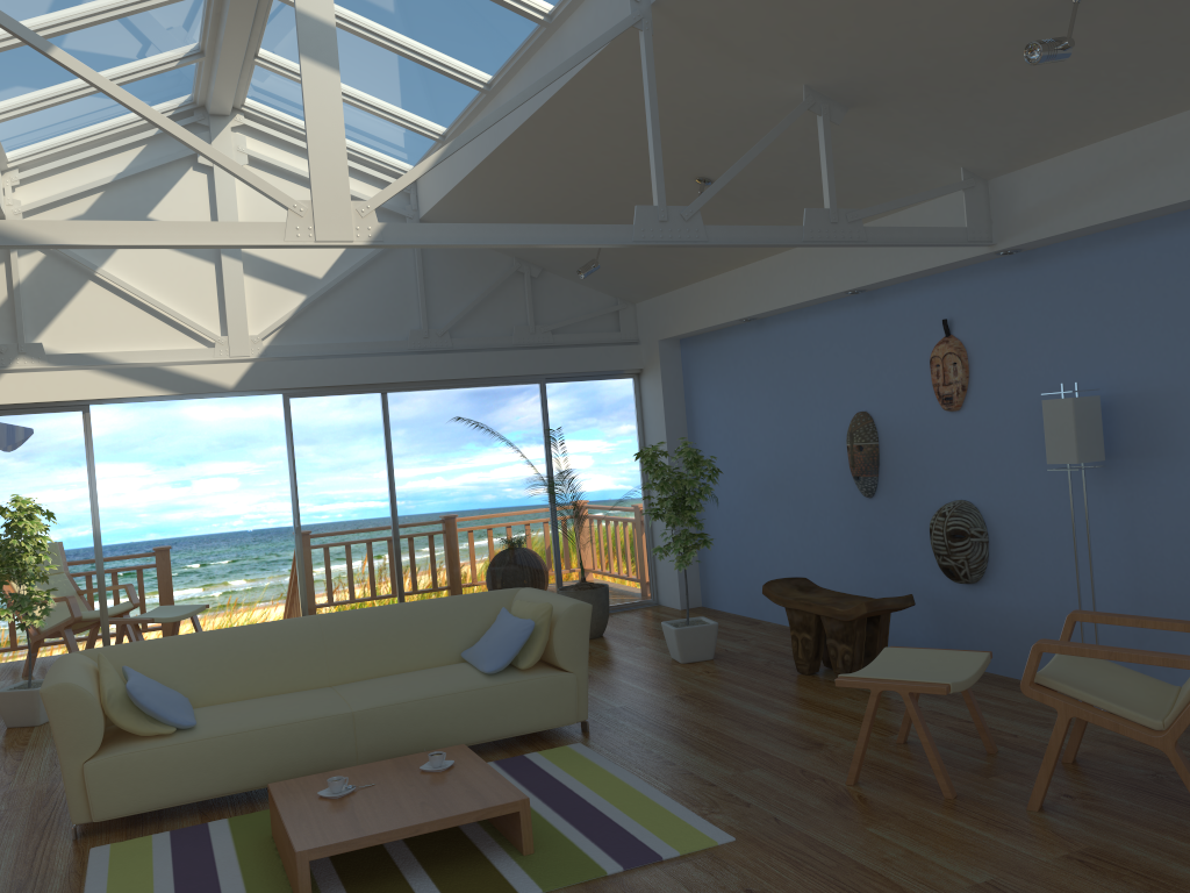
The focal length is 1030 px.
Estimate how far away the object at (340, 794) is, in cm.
384.3
